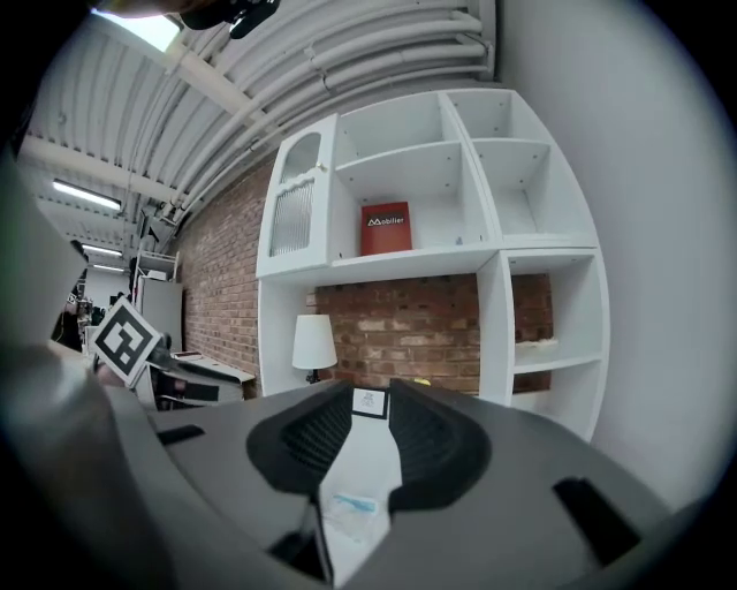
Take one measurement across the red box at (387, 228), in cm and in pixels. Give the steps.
Actual span ≈ 16.4 cm
Edges: (362, 231), (409, 226)
Span in the image = √((409 − 362)² + (231 − 226)²) = 47 px
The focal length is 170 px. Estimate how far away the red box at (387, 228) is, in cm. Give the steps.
Distance = focal length × actual span ÷ span in the image = 170 × 16.4 ÷ 47 = 59.3 cm
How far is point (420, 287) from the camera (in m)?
0.662
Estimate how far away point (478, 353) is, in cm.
56.7
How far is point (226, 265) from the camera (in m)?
1.178
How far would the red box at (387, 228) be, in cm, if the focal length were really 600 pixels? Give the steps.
Distance = focal length × actual span ÷ span in the image = 600 × 16.4 ÷ 47 = 209.4 cm
